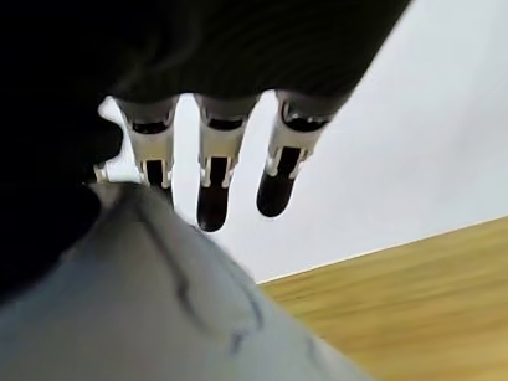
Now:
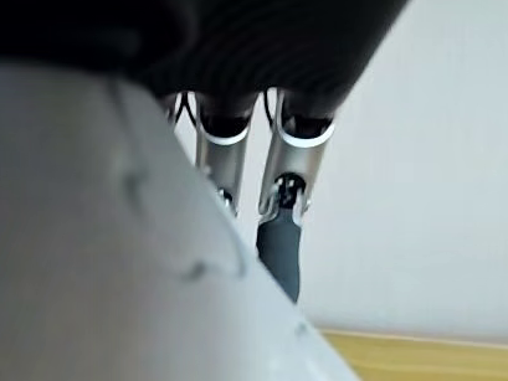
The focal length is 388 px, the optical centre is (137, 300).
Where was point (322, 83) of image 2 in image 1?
on the gripper
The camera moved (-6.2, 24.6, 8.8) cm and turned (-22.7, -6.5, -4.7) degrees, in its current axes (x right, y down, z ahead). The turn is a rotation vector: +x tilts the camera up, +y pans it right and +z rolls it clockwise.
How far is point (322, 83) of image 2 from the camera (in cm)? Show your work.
In image 1: it moves with the camera, so can't triangulate
Depth by eye ≈ 6.7 cm
